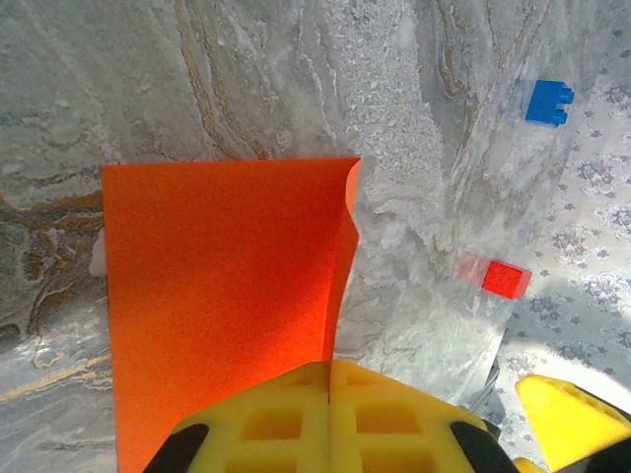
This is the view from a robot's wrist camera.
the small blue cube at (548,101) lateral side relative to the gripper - right
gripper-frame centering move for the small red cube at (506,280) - right by 17.4 centimeters, down by 12.5 centimeters
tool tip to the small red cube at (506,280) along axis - 24.9 centimeters
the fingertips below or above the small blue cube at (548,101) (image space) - below
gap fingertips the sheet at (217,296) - 4.3 centimeters
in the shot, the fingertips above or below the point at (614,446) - above
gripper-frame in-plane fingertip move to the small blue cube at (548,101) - right by 17.5 centimeters, up by 3.8 centimeters
